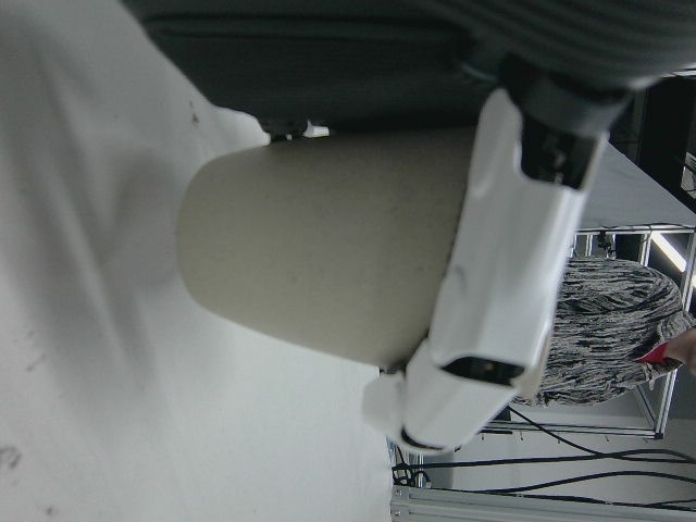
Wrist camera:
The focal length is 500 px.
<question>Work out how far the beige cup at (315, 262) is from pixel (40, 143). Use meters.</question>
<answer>approx 0.082 m</answer>
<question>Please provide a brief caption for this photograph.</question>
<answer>Wrist-camera view of a robotic gripper in a workspace</answer>
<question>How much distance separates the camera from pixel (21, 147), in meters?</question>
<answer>That's 0.127 m.</answer>
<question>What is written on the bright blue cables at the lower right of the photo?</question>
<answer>The cables at the lower right are black rather than bright blue, and no writing is visible on them.</answer>
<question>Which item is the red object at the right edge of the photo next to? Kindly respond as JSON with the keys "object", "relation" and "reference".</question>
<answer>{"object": "red object", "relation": "next to", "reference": "black and white streaked fibrous item"}</answer>
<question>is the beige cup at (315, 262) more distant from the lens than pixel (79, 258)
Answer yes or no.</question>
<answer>no</answer>
